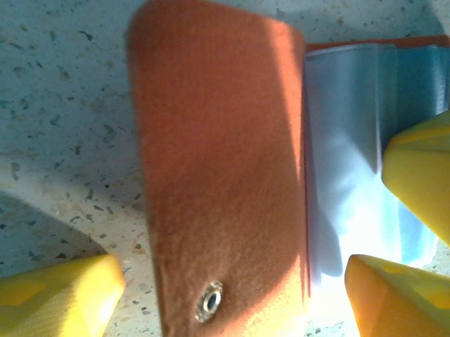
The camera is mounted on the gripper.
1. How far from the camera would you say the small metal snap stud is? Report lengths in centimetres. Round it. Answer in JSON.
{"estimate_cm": 9}
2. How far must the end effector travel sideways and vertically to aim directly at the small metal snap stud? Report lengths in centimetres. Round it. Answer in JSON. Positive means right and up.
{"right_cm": -1, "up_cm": -1}
